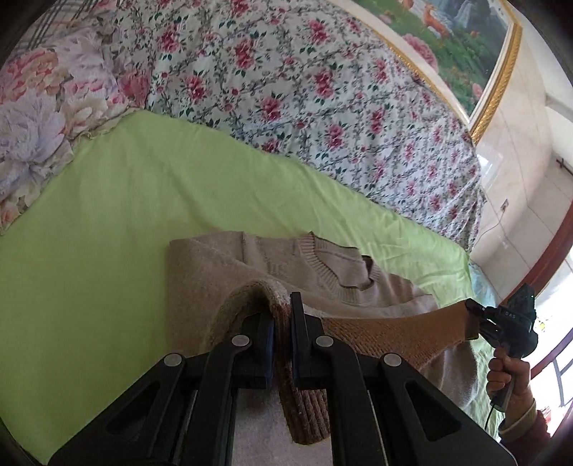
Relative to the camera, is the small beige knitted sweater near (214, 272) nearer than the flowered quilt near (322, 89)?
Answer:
Yes
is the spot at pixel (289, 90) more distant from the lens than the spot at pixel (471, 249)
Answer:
No
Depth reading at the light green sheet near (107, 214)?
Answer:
About 187 mm from the camera.
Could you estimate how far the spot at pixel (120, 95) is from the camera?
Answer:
Somewhere near 248 mm.
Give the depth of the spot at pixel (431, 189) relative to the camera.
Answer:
550 mm from the camera.
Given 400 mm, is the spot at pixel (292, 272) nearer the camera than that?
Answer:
Yes
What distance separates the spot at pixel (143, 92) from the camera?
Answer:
275 mm from the camera.
